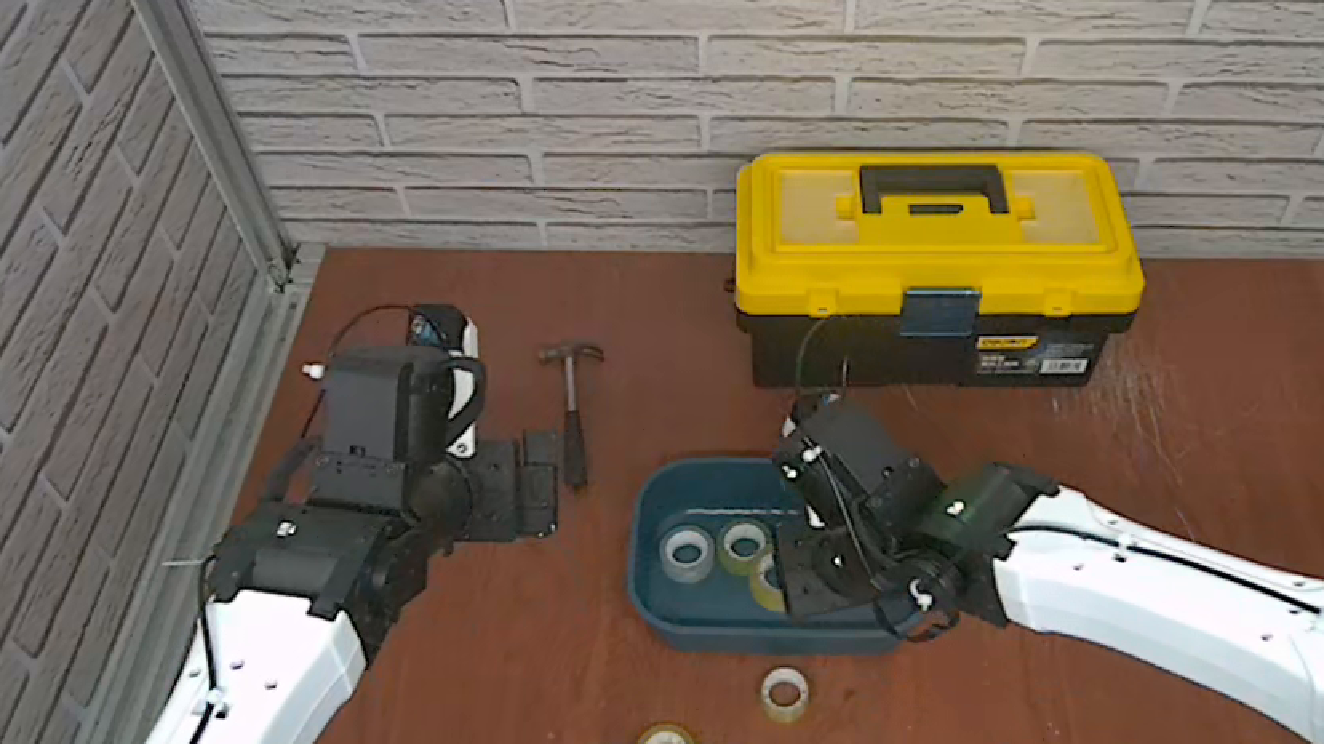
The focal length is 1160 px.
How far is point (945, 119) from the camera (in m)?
1.140
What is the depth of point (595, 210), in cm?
123.1
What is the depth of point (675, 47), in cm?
107.3
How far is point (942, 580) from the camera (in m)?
0.607
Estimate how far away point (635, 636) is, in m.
0.954
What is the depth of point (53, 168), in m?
0.885
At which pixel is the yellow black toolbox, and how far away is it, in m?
(851, 268), 1.005 m
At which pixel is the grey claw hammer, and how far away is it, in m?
(565, 354), 1.129 m
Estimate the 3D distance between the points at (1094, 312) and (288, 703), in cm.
75.4
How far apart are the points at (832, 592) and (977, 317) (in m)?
0.344
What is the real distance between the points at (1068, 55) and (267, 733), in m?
0.897
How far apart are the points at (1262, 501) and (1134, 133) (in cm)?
37.8
